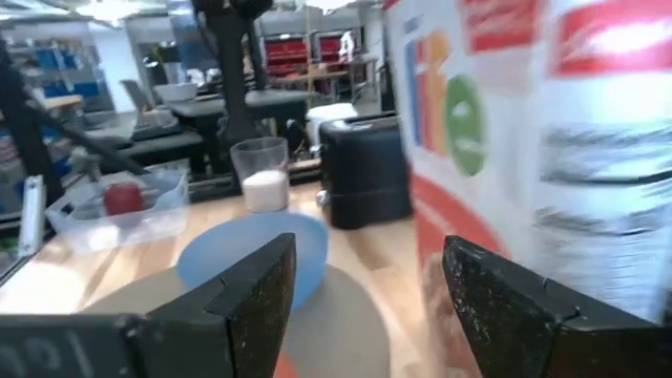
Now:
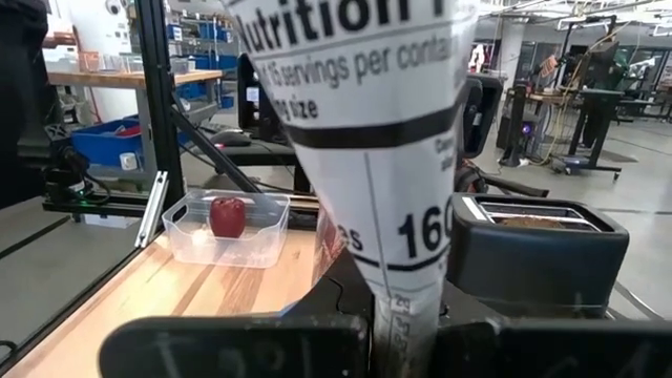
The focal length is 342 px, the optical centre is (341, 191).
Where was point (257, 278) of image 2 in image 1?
[170, 243]
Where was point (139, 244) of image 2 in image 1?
[24, 254]
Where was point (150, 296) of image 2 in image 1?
[54, 286]
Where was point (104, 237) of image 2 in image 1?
out of view
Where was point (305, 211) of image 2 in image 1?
[204, 185]
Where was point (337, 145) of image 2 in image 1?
moved
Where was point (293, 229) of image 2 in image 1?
[196, 203]
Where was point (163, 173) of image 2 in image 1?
[36, 177]
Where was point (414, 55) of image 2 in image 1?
out of view
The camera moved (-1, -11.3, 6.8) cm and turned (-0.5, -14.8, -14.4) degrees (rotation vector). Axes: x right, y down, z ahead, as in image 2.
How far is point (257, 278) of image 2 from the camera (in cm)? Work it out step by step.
In image 1: (170, 243)
Lens distortion: small
Without the rotation = (170, 243) rotated by (0.5, 14.8, 14.4) degrees = (263, 206)
Shift in y = 206 − 278 = -72 px
Pixels from centre = 206 − 191 = 15 px
Depth = (focal length × move down − pixels from centre × move ahead) / shift = (342 × (-11.3) − 15 × 6.8) / (-72) = (-3864.6 − 102) / (-72) = -3966.6 / (-72) = 55.1 cm
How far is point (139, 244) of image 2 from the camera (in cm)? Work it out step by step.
In image 1: (24, 254)
Lens distortion: small
Without the rotation = (24, 254) rotated by (0.5, 14.8, 14.4) degrees = (154, 183)
Shift in y = 183 − 244 = -61 px
Pixels from centre = 183 − 191 = -8 px
Depth = (focal length × move down − pixels from centre × move ahead) / shift = (342 × (-11.3) − (-8) × 6.8) / (-61) = (-3864.6 − (-54.4)) / (-61) = -3810.2 / (-61) = 62.5 cm
